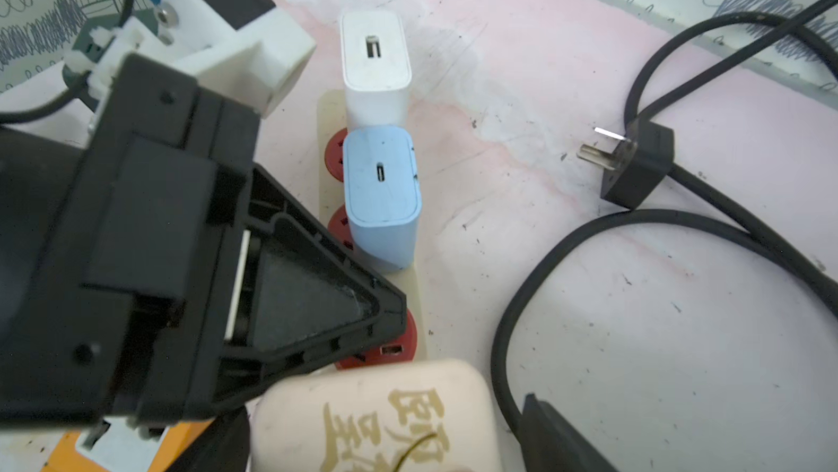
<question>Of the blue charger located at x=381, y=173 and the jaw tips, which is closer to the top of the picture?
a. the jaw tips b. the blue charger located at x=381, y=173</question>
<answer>b.</answer>
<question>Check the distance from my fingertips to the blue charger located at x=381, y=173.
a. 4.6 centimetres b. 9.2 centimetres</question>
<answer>b.</answer>
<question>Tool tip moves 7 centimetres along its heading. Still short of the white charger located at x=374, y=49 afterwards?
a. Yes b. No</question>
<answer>a.</answer>
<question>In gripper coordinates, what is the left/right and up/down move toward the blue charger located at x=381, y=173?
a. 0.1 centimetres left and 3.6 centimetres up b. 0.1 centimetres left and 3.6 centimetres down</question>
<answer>a.</answer>
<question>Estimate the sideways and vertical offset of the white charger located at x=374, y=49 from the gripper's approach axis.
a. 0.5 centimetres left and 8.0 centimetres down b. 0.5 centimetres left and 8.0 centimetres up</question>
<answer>b.</answer>
